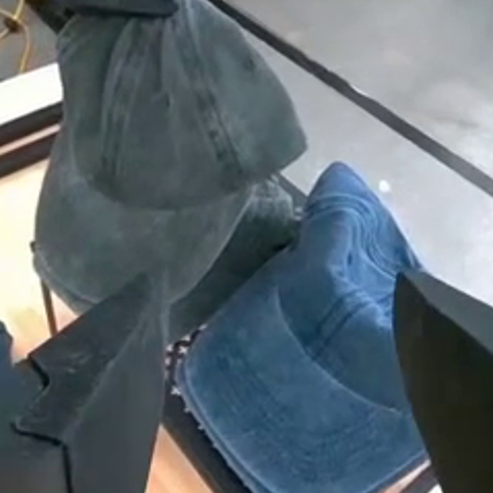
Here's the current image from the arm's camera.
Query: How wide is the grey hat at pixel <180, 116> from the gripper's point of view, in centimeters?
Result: 13.8 centimeters.
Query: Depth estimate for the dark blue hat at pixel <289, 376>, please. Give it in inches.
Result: 16.1 inches.
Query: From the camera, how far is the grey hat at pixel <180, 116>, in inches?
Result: 16.1 inches.
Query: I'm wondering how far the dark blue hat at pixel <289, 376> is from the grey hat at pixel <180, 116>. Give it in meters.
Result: 0.172 meters.
